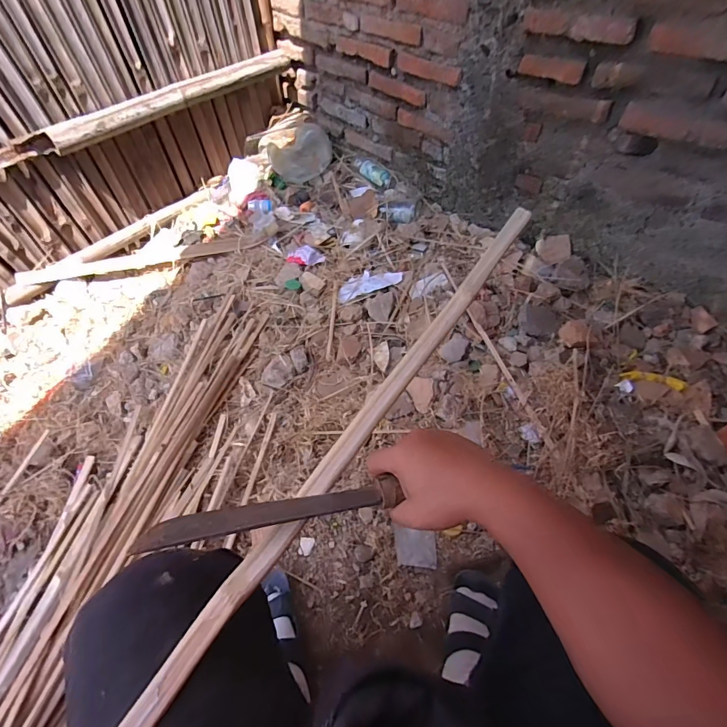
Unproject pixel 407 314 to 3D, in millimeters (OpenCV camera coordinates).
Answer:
(114, -128, 1071)

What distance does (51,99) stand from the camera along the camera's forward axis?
1.011 meters

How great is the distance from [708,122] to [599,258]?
34.3 centimetres

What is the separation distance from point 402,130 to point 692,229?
0.812 m

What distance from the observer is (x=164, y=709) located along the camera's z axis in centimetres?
31.8

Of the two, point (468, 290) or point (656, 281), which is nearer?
point (468, 290)

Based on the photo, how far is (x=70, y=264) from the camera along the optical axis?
3.867 ft

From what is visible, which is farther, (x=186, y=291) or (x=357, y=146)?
(x=357, y=146)

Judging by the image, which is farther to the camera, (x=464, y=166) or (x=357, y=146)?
(x=357, y=146)

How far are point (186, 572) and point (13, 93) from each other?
119.6 cm

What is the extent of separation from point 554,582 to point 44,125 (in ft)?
4.603

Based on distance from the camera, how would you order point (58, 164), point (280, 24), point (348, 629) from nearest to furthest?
point (348, 629) → point (58, 164) → point (280, 24)

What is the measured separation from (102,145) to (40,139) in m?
0.150

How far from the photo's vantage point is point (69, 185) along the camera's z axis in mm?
1126

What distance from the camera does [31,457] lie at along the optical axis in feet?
2.931

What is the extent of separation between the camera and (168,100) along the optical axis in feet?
3.787

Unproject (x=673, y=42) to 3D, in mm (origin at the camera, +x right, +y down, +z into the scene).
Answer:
(595, -616, 791)

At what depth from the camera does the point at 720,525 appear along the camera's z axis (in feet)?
2.359

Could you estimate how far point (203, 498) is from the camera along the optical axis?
0.830 metres

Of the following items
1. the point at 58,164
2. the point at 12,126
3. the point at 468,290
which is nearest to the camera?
the point at 468,290

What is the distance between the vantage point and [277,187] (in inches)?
54.78

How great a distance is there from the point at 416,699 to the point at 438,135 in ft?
4.124

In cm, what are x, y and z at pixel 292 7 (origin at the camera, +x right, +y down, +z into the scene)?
(-21.8, -110.1, 127.4)
